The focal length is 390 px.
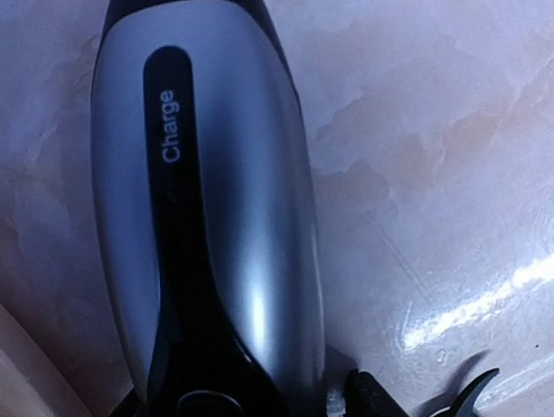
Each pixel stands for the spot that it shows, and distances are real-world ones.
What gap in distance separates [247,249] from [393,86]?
0.049 meters

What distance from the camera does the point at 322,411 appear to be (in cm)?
7.8

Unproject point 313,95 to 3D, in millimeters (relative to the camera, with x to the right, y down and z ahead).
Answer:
(8, -25, 83)

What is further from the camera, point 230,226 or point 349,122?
point 349,122

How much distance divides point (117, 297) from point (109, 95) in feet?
0.117

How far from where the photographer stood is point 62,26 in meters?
0.083

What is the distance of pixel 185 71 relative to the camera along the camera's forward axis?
60mm

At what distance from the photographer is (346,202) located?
8.8 centimetres

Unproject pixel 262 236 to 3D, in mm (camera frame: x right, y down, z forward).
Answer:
(-2, 4, 63)

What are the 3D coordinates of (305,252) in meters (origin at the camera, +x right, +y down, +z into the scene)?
(0.005, 0.008, 0.069)

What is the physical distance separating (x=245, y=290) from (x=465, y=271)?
0.058 m

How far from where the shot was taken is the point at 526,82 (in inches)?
3.08

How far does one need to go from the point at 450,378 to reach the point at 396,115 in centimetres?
7.3

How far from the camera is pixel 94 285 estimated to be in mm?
98

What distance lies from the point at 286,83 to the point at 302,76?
15 mm

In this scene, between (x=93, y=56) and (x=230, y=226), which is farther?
(x=93, y=56)

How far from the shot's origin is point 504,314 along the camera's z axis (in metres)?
0.091

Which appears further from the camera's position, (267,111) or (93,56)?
(93,56)

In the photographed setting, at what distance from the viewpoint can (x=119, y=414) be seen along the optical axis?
71 millimetres

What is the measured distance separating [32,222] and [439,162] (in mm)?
107

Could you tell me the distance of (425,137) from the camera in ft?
0.274
